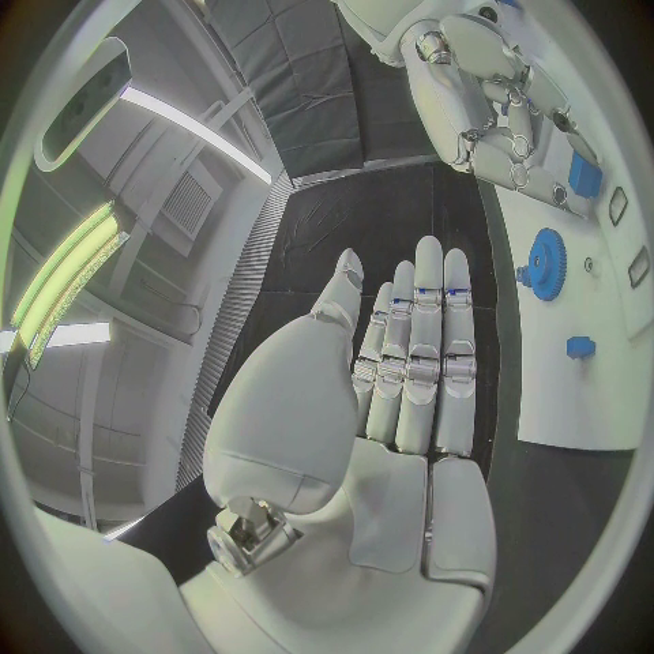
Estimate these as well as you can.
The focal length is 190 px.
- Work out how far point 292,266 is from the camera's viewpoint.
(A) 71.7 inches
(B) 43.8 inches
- (B)
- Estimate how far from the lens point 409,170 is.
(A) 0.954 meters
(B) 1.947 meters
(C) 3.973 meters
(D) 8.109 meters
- (A)
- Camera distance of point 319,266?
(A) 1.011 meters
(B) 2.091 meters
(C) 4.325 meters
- (A)
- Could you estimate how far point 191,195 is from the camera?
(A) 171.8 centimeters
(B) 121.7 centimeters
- (A)
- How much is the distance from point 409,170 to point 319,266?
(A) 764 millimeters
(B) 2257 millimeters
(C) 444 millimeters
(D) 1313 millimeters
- (A)
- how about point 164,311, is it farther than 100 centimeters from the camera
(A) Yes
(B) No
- (A)
